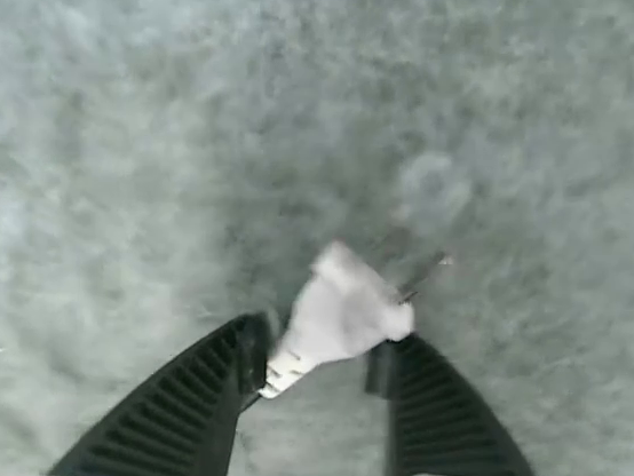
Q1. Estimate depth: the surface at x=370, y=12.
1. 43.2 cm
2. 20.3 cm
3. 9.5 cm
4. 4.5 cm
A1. 3. 9.5 cm

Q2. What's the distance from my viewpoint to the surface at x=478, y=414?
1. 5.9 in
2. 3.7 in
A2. 2. 3.7 in

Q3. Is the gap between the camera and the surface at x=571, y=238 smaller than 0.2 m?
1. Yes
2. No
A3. 1. Yes

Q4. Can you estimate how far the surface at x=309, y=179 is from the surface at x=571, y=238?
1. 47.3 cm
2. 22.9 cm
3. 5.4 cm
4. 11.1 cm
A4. 3. 5.4 cm

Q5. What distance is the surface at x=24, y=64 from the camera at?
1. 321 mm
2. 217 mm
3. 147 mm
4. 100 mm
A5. 4. 100 mm

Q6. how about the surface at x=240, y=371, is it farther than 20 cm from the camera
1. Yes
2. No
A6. 2. No

